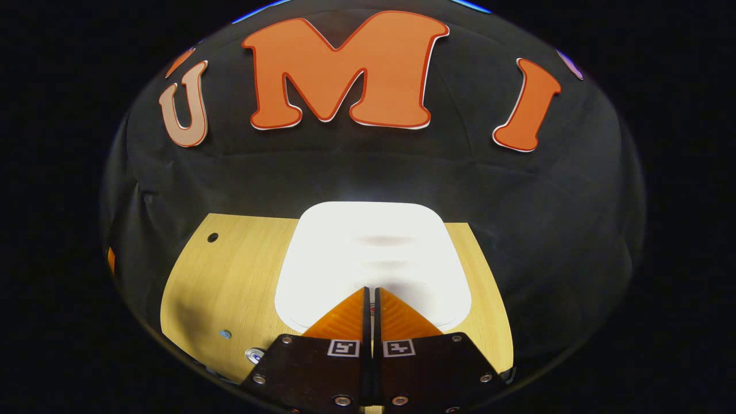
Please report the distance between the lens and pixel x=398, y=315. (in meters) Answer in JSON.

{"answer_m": 0.101}

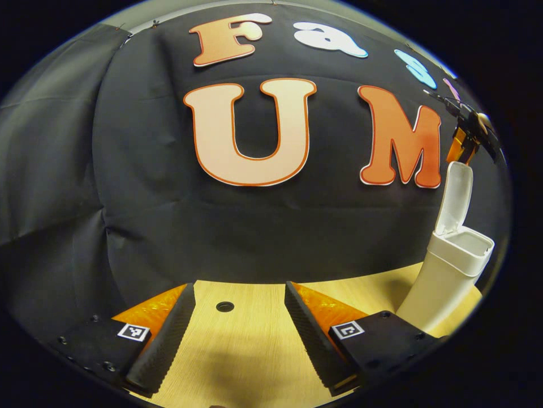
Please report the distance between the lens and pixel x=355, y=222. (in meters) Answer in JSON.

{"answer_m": 0.480}

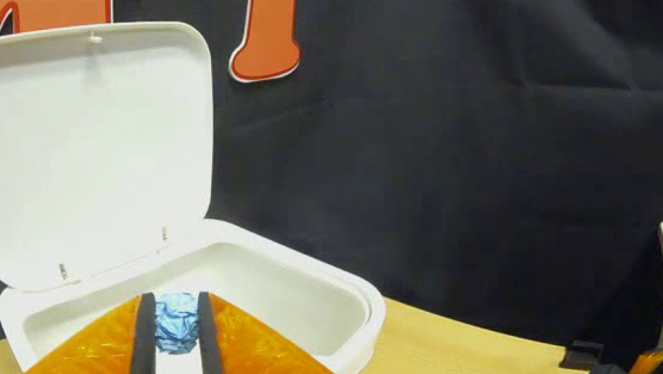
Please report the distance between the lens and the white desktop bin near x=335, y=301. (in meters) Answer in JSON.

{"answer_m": 0.280}

